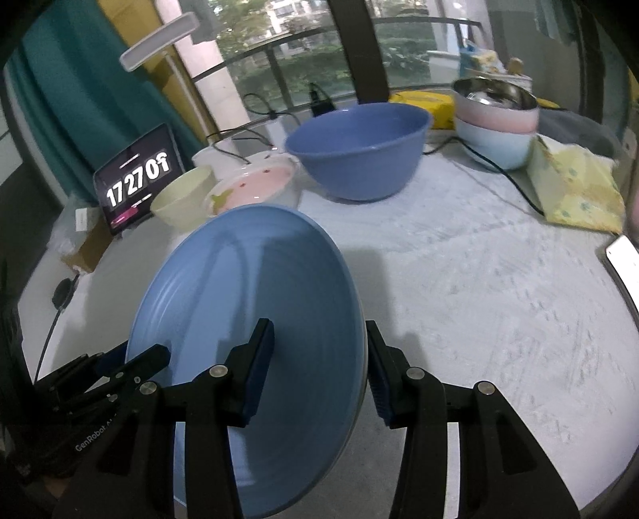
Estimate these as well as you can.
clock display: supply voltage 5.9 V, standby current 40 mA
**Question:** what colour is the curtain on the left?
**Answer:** teal green

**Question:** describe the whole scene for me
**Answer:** A black two-fingered gripper is at a blue plate tilted up on its edge over a white table. Behind it are several bowls, a digital clock display, some cables and a yellow patterned packet. A window with a railing and greenery outside is at the back, with a teal curtain to the left.

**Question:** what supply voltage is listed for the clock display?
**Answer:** The clock display's supply voltage is listed as 5.9 V.

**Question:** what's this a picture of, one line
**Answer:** A wide-angle view of a black gripper at a blue plate on a white table, with bowls and a clock display by a window.

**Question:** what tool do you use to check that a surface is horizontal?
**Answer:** a spirit level

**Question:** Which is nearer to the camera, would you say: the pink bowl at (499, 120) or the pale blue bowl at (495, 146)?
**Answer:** The pink bowl.

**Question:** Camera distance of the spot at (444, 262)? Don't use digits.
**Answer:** Nineteen centimetres.

